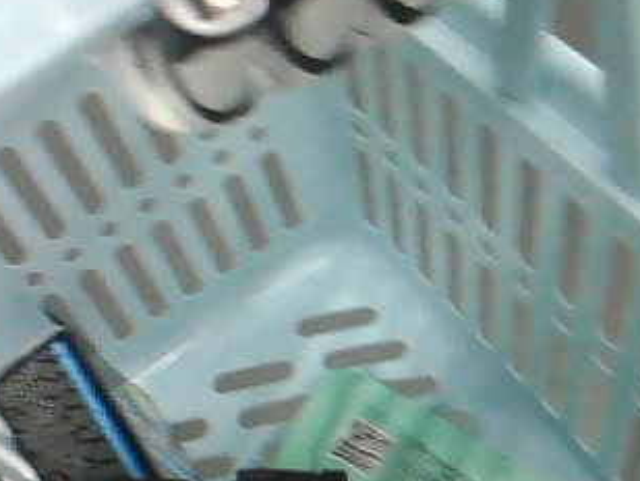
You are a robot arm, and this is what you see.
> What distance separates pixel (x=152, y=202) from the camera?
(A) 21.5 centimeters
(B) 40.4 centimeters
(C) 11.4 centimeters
(B)
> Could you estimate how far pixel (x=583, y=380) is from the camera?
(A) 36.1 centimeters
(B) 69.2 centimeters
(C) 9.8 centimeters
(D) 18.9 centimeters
(A)
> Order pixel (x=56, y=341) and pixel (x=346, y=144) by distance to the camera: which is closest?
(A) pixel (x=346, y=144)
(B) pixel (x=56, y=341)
(B)
